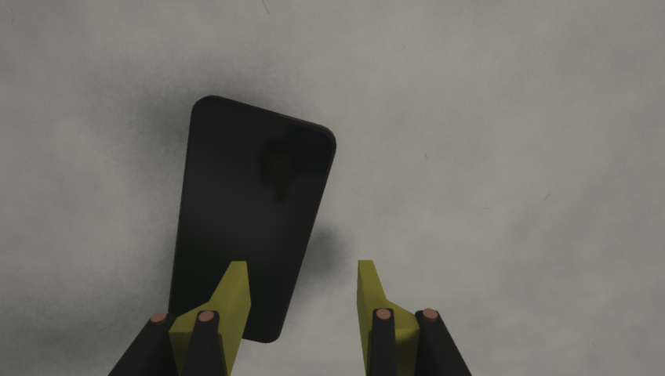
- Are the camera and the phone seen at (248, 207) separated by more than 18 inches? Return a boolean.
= false
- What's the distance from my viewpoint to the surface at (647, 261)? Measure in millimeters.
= 209
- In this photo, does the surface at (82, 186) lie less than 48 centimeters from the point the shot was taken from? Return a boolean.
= true
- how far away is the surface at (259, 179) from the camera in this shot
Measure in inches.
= 7.2
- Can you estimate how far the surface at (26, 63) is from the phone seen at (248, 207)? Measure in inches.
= 4.9
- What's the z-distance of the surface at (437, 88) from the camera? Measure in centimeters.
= 17.0
